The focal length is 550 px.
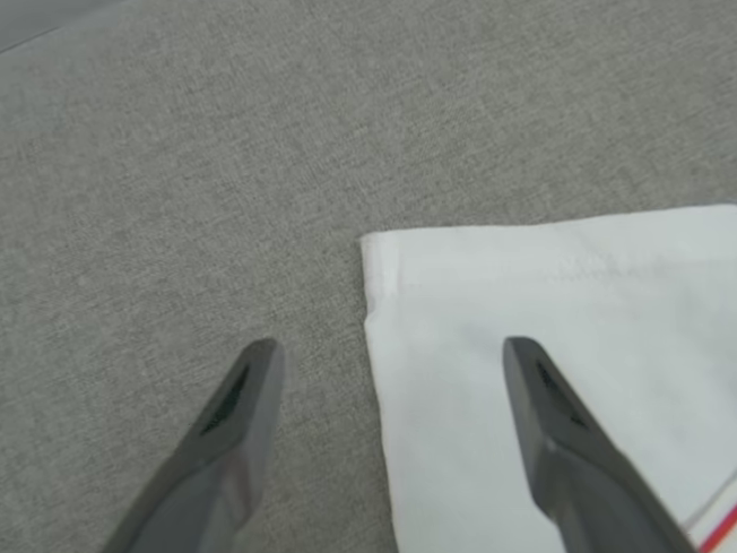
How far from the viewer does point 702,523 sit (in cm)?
13.2

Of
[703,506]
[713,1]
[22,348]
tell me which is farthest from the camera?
[713,1]

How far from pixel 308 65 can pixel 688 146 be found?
5.03 inches

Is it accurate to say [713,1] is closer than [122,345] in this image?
No

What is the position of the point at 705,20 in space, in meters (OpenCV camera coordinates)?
(0.122, -0.092, 0.193)

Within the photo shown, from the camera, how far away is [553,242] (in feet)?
0.529

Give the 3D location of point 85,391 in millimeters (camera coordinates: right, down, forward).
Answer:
(-76, 31, 152)

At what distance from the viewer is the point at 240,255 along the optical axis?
0.164 meters

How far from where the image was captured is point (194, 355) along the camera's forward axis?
155 mm

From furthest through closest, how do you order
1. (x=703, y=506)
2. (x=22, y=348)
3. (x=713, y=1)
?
(x=713, y=1) → (x=22, y=348) → (x=703, y=506)

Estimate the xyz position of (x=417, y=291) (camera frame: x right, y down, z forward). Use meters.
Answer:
(0.015, 0.004, 0.158)

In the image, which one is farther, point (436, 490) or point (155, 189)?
point (155, 189)

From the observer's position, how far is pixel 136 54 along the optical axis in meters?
0.192

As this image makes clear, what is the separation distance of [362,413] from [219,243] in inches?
2.55

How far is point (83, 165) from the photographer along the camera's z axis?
17.6 centimetres

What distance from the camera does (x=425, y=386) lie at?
0.149 m

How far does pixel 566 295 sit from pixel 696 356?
0.041 metres

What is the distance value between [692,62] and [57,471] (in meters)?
0.234

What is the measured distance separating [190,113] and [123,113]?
21mm

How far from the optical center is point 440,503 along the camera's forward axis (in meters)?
0.141

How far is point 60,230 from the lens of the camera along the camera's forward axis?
16.8cm
